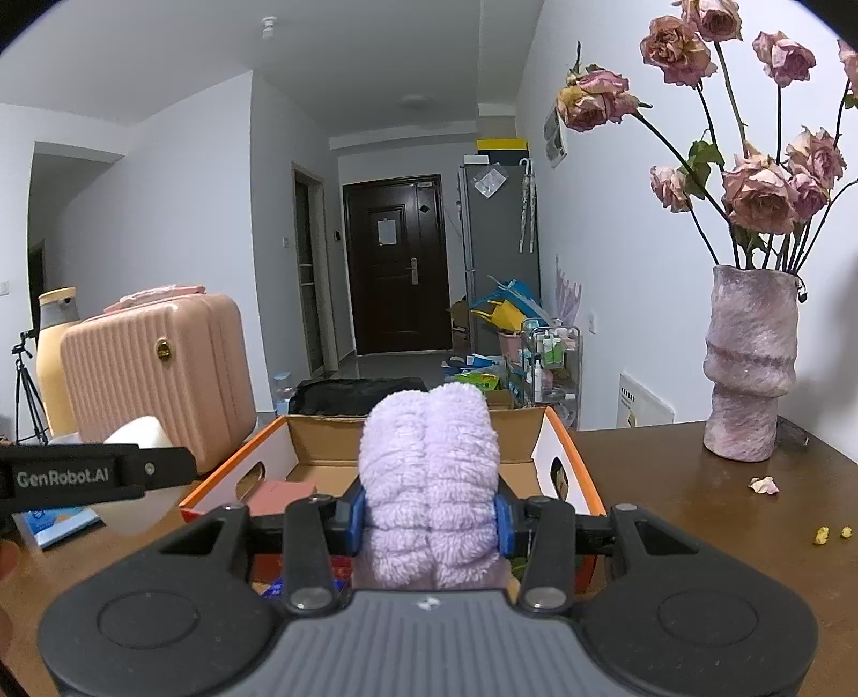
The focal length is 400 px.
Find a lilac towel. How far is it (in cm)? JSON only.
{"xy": [430, 458], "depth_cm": 11.9}
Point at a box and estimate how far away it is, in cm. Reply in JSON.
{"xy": [296, 449], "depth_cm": 49.5}
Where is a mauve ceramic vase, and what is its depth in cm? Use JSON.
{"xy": [752, 340], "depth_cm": 34.3}
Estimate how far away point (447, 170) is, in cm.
416.2
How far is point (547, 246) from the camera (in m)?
2.46
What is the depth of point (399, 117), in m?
3.57
